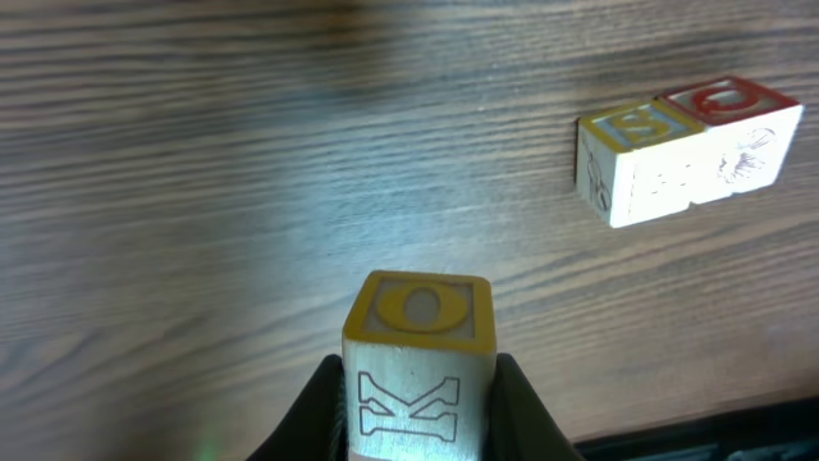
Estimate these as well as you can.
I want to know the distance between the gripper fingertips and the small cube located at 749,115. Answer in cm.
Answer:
13.3 cm, roughly.
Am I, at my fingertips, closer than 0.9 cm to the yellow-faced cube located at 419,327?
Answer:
No
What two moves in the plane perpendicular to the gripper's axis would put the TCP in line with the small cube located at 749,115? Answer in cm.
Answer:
Go 10.8 cm right and 4.8 cm up.
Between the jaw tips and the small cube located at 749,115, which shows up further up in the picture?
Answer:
The small cube located at 749,115 is further up in the picture.
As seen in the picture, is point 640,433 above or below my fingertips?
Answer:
In the picture, point 640,433 is below the fingertips.
